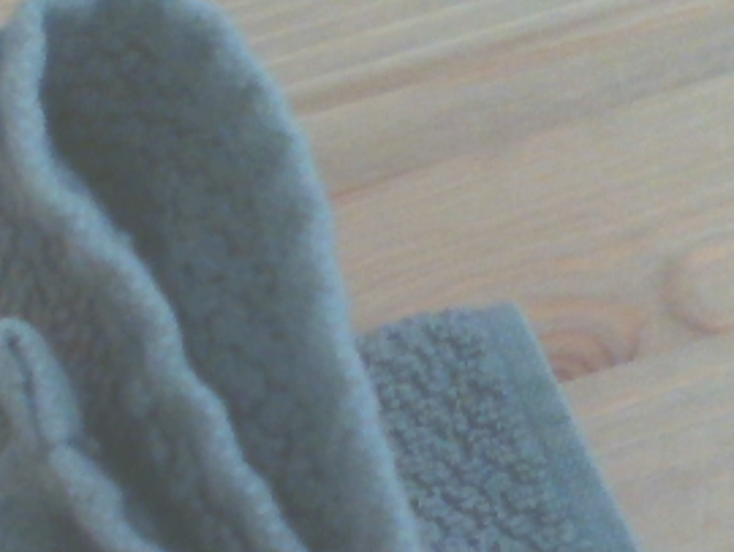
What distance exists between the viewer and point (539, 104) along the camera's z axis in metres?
0.305

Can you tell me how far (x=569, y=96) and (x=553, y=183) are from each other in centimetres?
1.8

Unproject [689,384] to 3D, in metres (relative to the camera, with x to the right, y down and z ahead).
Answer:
(0.054, 0.019, 0.282)

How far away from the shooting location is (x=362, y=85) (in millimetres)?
304

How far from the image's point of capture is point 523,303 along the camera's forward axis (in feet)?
0.942

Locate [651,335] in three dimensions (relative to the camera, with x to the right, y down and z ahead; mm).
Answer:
(48, 10, 285)

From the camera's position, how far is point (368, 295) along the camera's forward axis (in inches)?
11.25

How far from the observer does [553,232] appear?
293mm

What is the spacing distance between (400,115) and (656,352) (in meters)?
0.062

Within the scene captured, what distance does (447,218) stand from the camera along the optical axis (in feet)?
0.961

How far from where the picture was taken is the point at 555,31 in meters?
0.312

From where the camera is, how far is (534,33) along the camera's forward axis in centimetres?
31.1

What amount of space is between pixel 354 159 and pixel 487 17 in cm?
3.9

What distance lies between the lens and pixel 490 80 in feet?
1.005

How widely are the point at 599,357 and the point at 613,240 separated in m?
0.023

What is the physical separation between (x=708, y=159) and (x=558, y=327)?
43mm

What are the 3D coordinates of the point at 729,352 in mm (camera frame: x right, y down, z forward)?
(61, 13, 285)
